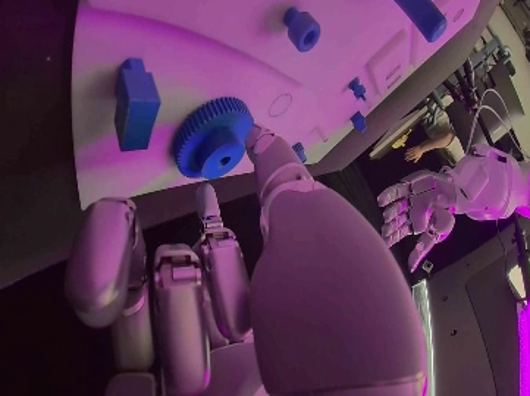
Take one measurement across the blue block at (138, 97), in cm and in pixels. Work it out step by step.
True size ≈ 3.0 cm
Edge pixels: (138, 59), (138, 150)
Size in the image = 150 − 59 = 91 px
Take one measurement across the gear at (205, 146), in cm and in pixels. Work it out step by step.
True size ≈ 5.5 cm
Edge pixels: (180, 171), (246, 106)
Size in the image = √((246 − 180)² + (171 − 106)²) = 93 px
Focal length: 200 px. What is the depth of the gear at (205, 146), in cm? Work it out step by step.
Distance from the camera = focal length × true size ÷ size in the image = 200 × 5.5 ÷ 93 = 11.8 cm
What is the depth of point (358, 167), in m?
2.169
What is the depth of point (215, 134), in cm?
11.5
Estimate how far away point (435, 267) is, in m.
1.802
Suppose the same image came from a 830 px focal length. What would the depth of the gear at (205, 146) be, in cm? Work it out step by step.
Distance from the camera = focal length × true size ÷ size in the image = 830 × 5.5 ÷ 93 = 49.1 cm
